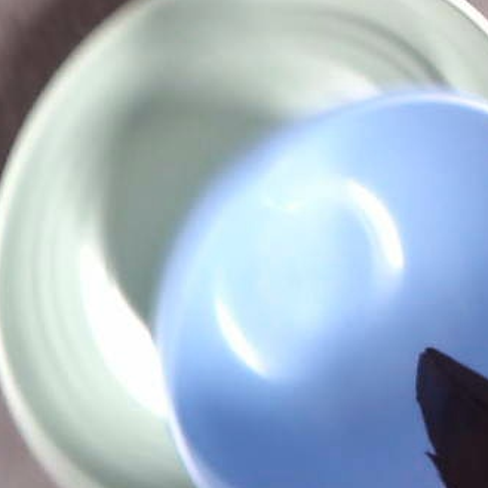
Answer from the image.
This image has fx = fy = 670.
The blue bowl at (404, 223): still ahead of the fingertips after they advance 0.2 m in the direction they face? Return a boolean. false
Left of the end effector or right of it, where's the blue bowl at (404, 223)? right
